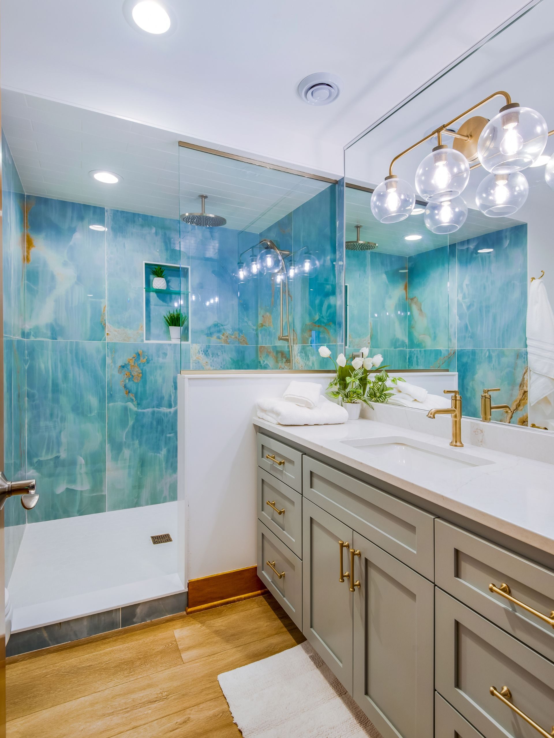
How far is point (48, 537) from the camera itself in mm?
2576

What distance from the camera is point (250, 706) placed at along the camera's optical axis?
143 centimetres

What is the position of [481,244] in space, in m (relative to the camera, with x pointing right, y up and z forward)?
(0.78, 0.48, 1.52)

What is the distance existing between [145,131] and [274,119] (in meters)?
0.67

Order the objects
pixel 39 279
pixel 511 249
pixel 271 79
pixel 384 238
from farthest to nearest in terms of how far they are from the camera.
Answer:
pixel 39 279 > pixel 384 238 > pixel 271 79 > pixel 511 249

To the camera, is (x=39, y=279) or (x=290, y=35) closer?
(x=290, y=35)

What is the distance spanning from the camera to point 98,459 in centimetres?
295

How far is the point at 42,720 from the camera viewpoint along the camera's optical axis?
1.39 m

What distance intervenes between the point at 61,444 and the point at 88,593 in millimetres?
1237

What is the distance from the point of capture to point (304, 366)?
7.84ft

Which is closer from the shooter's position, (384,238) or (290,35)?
(290,35)

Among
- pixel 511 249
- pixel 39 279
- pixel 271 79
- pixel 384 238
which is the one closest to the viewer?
pixel 511 249

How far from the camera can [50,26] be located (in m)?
1.48

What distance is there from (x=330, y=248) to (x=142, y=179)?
4.01 feet

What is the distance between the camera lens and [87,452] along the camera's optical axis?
9.55 ft

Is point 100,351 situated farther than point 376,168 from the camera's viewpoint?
Yes

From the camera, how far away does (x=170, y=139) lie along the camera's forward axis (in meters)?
1.95

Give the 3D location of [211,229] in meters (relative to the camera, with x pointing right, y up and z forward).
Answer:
(-0.36, 0.77, 2.17)

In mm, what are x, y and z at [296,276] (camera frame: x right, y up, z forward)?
(120, 563, 2398)

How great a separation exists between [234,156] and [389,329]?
125 centimetres

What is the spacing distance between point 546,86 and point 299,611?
2.11m

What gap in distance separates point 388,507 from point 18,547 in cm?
235

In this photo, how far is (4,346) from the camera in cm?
217
